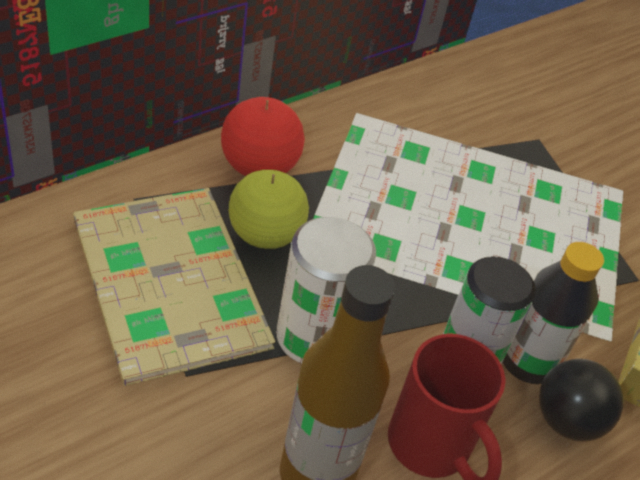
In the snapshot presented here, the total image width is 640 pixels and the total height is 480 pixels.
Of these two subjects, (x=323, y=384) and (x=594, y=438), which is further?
(x=594, y=438)

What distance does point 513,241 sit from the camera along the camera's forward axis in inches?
35.95

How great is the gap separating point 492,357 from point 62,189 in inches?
17.29

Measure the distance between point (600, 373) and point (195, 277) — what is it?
1.148ft

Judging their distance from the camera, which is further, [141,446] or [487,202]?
[487,202]

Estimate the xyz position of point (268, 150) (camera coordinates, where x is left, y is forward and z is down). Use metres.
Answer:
(0.048, 0.870, -0.084)

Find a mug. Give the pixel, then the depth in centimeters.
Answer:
(438, 426), 67.6 centimeters

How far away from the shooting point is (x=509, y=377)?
80.5 centimetres

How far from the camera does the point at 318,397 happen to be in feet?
1.97

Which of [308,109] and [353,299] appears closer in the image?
[353,299]

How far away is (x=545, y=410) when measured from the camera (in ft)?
2.45

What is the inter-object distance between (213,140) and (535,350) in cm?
39.4

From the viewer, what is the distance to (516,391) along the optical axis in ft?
2.61

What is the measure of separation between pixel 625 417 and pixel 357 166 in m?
0.36

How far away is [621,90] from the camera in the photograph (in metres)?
1.11

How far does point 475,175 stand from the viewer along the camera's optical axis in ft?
3.18

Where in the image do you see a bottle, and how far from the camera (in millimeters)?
(341, 385), 589 millimeters

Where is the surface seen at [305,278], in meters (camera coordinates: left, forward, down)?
(0.011, 0.703, 0.029)

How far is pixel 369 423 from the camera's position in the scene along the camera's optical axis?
2.049 ft
